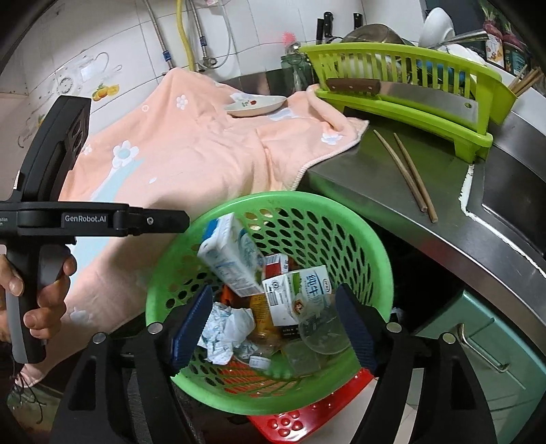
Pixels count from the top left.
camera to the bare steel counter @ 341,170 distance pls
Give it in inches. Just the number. 10.1
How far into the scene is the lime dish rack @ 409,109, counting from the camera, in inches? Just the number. 9.9
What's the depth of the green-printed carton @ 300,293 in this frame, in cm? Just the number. 25.9
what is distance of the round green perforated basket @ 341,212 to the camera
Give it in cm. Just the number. 24.5
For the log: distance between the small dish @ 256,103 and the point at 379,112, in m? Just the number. 0.407
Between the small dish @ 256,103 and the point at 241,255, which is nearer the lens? point at 241,255
